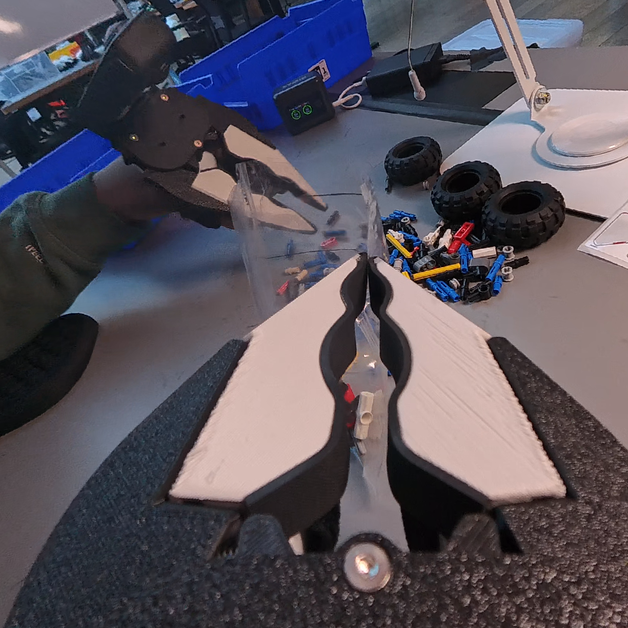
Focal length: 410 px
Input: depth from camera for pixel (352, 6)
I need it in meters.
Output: About 0.671 m
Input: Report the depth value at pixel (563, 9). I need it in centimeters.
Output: About 224.7 cm
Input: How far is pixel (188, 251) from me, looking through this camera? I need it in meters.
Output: About 0.492 m
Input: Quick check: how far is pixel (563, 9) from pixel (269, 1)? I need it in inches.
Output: About 98.8 in
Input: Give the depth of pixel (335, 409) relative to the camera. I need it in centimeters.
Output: About 7.9 cm
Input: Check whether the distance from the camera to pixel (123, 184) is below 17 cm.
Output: No
